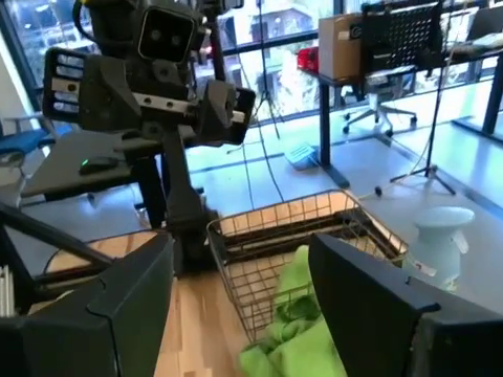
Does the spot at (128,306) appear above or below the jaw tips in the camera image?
Below.
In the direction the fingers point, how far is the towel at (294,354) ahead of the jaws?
25.7 cm.
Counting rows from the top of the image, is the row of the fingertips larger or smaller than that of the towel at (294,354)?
Smaller.
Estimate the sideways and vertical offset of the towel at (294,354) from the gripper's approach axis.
9.9 cm right, 31.9 cm down.
